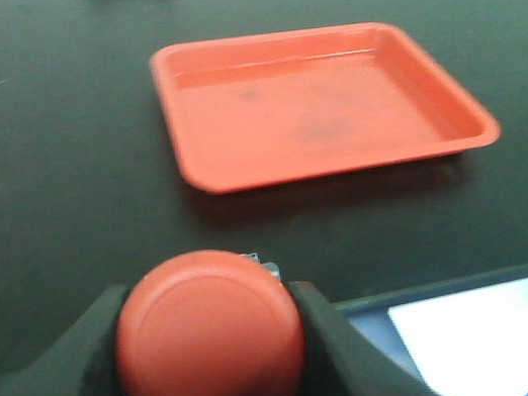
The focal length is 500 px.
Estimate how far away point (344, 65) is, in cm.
66.0
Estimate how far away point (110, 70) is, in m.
0.655
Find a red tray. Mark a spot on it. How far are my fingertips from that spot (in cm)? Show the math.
Where the fingertips would meet: at (213, 316), depth ≈ 12.0 cm
Red tray: at (270, 108), depth ≈ 58.9 cm
Forward = object depth - fingertip depth = 58.9 - 12.0 = 46.9 cm
Right of the fingertips ≈ 6.8 cm
Down from the fingertips ≈ -12.9 cm
Straight-line distance = √(forward² + right² + down²) = √(46.9² + 6.8² + (-12.9)²) = 49.1 cm
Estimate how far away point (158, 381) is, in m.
0.099
